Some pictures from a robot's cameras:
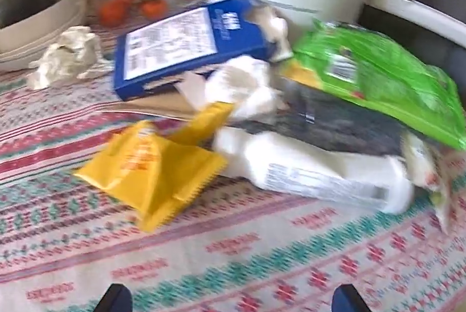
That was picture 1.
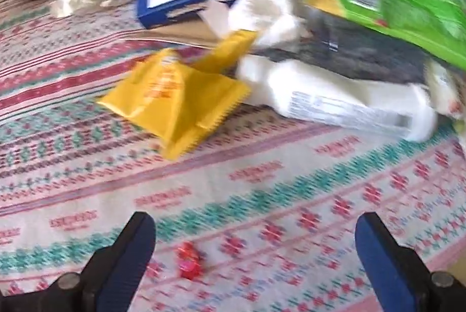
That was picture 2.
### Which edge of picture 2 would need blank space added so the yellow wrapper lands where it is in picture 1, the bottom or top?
Top

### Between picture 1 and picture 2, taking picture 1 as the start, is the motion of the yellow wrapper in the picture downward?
No

